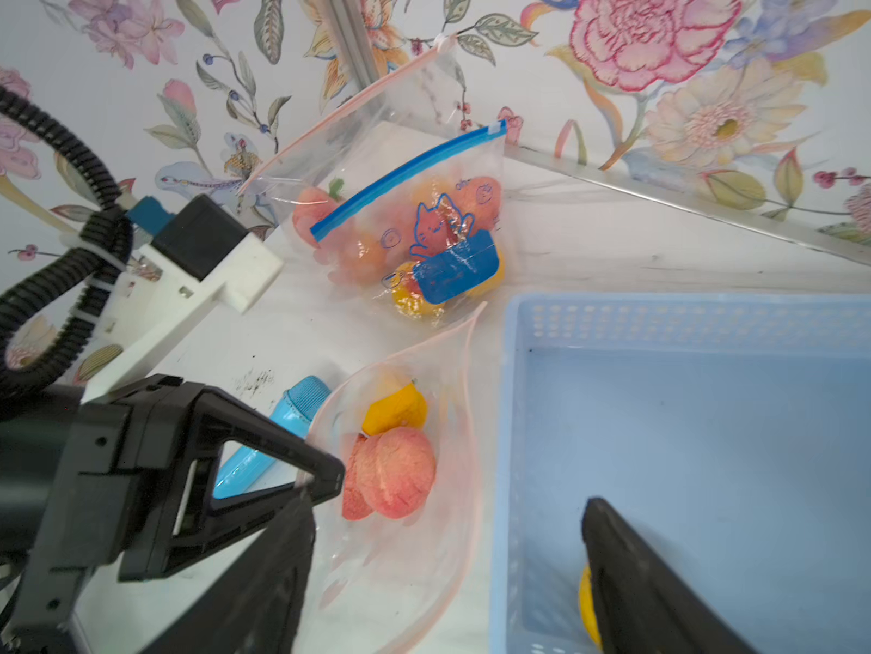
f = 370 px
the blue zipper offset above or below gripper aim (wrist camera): 56 millimetres up
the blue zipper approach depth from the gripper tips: 335 millimetres
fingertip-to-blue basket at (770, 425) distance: 358 millimetres
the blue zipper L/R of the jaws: left
